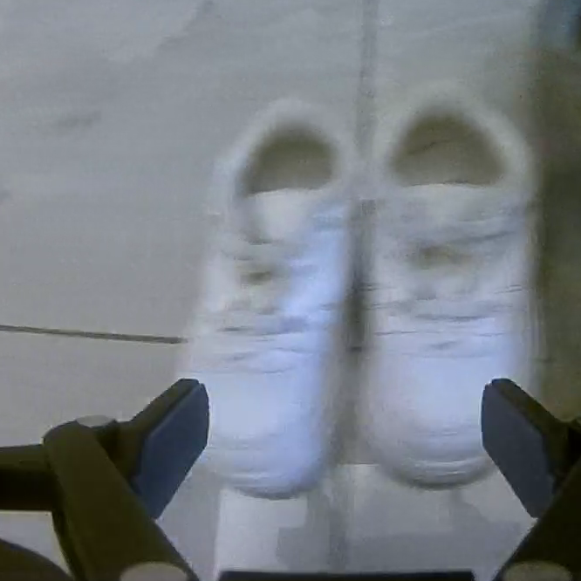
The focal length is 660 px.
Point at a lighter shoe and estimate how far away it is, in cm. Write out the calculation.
Position in the image: (264, 345)
Edges: (203, 287), (343, 308)
Size in pixels = √((343 - 203)² + (308 - 287)²) = 142 px
Actual size ≈ 5.1 cm
Distance from the camera = focal length × actual size / size in pixels = 660 × 5.1 / 142 = 23.7 cm
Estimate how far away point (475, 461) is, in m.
0.218
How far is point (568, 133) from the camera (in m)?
0.219
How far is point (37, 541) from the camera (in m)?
0.215
